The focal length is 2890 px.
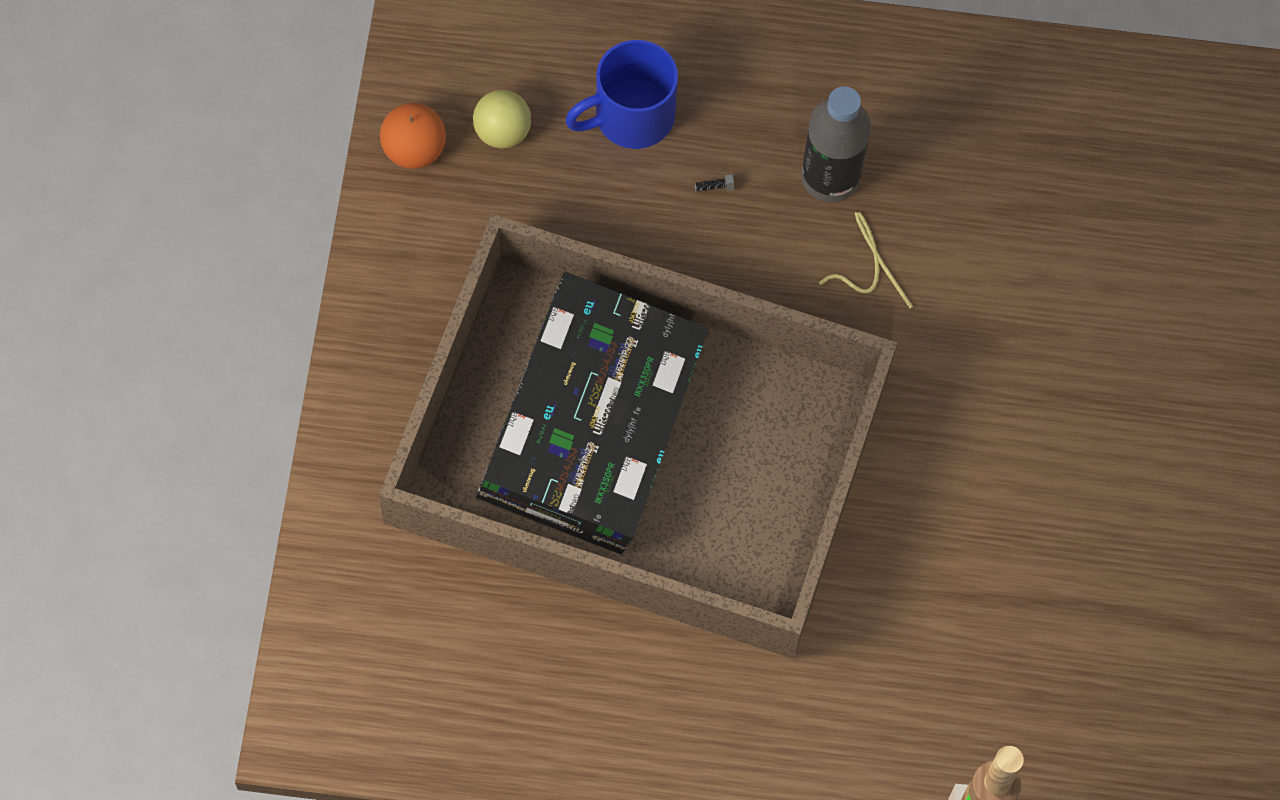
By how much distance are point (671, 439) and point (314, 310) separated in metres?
1.04

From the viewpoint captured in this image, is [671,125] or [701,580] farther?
[671,125]

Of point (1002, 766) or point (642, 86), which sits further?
point (642, 86)

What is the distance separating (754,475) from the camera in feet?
8.87

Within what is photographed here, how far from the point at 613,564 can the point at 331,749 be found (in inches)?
11.96

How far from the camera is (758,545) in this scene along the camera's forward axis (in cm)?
267.8

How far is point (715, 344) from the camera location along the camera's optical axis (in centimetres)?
275.5

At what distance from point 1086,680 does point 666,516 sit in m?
0.41

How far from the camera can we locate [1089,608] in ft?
8.74

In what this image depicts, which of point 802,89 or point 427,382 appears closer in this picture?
point 427,382

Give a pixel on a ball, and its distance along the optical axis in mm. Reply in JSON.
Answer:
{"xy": [502, 119], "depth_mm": 2785}

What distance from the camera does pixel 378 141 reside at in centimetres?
283.3

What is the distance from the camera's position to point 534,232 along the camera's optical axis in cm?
271.6

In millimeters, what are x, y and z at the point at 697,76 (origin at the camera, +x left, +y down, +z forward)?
(-57, -321, 2868)

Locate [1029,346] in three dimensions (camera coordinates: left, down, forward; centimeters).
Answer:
(-37.3, -5.1, 276.5)

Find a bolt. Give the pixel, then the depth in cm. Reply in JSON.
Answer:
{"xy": [716, 184], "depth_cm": 281.1}

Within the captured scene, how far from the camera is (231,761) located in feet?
11.24

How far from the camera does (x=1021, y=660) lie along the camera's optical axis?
8.677ft

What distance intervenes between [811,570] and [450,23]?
695mm
